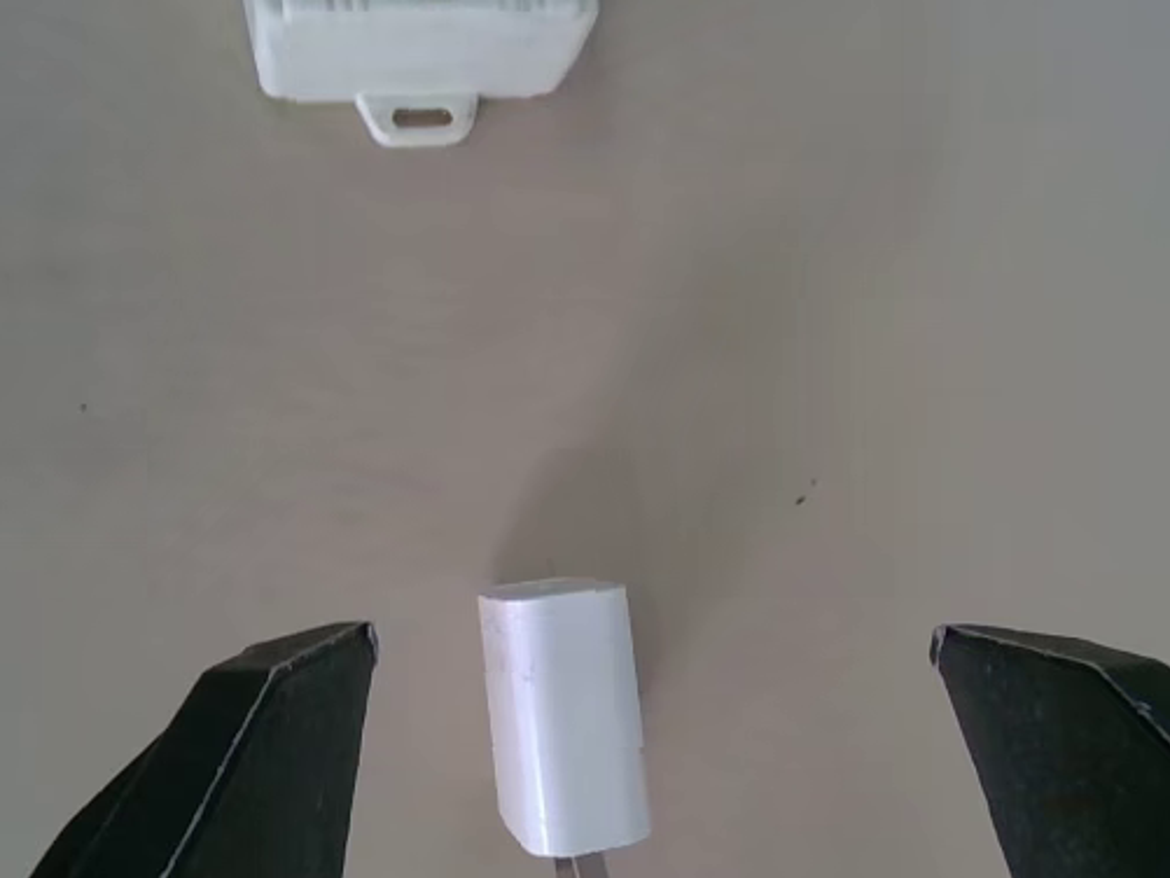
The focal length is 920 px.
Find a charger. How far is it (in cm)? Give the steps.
Pixel: (563, 715)
Edges: (494, 750), (642, 734)
Size in pixels = √((642 − 494)² + (750 − 734)²) = 149 px
Real size ≈ 2.7 cm
Depth = focal length × real size ÷ size in pixels = 920 × 2.7 ÷ 149 = 16.7 cm
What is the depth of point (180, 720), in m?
0.071
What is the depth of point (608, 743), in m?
0.165
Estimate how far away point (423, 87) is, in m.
0.155
